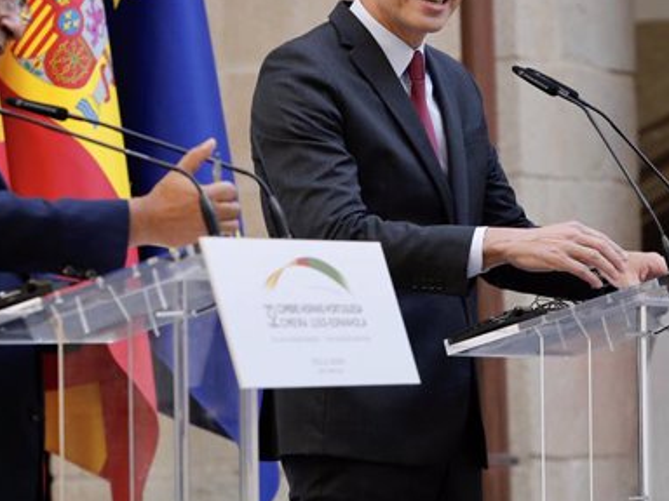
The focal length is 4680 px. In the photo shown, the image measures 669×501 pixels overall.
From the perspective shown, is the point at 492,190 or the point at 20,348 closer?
the point at 20,348

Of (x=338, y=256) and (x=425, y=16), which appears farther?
(x=425, y=16)

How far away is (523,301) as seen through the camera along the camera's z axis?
40.5 ft

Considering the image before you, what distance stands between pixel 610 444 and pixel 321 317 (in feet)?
4.43

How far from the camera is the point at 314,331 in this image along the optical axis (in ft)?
19.1

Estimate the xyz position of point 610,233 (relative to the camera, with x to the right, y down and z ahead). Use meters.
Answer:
(0.77, -0.05, 13.11)

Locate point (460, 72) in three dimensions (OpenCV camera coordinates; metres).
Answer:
(0.22, -0.31, 8.04)

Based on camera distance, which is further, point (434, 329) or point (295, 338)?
point (434, 329)

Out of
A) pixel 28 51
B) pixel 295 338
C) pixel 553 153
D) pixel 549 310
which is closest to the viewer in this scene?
pixel 295 338

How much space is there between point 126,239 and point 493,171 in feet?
6.22

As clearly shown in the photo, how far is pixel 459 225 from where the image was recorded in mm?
7479

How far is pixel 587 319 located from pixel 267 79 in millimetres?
862

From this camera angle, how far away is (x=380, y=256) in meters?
6.13

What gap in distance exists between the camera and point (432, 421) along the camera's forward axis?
7.31 metres

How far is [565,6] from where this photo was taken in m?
12.9

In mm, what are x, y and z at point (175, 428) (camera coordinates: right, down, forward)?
(-207, 232, 6088)

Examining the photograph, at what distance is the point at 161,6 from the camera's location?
10.9m

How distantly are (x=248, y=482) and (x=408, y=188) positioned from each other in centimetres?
146

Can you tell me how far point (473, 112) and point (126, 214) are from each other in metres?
1.62

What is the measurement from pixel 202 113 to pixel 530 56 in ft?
6.58

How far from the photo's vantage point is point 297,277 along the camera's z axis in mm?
5876

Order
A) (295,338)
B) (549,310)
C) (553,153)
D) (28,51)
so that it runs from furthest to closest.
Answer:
(553,153)
(28,51)
(549,310)
(295,338)

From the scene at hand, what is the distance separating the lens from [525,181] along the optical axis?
493 inches
